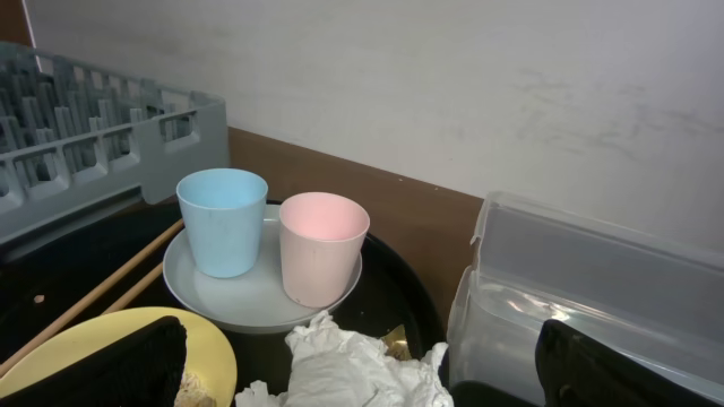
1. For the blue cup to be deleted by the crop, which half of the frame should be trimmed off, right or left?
left
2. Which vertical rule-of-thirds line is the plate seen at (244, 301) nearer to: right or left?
left
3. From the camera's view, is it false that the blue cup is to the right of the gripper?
yes
